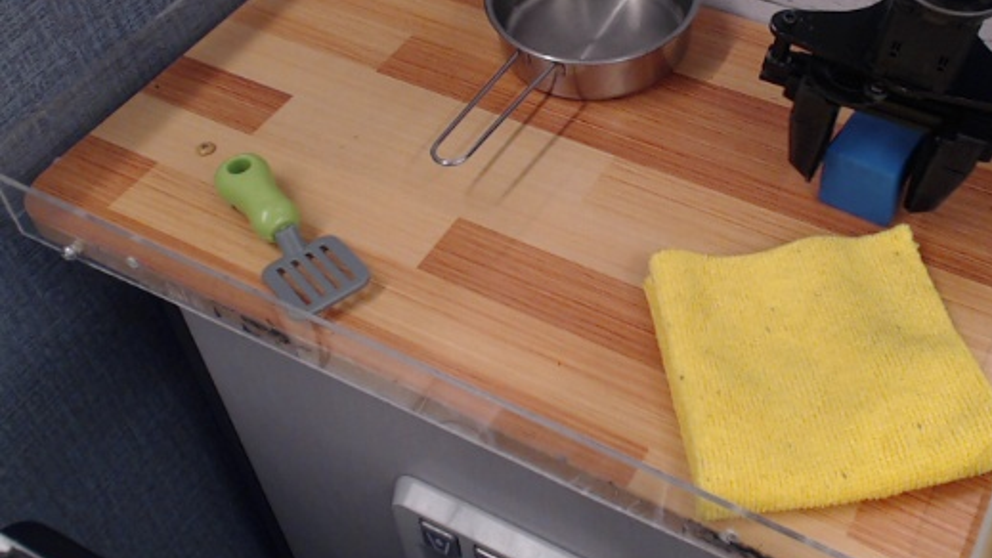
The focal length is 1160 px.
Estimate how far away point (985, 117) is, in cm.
41.0
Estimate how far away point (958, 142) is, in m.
0.411
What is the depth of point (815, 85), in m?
0.418
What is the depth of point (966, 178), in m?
0.425
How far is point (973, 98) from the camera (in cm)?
40.0
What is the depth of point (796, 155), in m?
0.449
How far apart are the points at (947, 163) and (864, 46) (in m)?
0.053
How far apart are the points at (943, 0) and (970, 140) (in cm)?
6.7
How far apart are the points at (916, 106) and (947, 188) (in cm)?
3.6
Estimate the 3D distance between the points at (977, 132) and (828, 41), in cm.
6.2
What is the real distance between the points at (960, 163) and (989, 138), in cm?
1.5
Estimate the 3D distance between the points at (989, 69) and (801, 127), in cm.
6.9
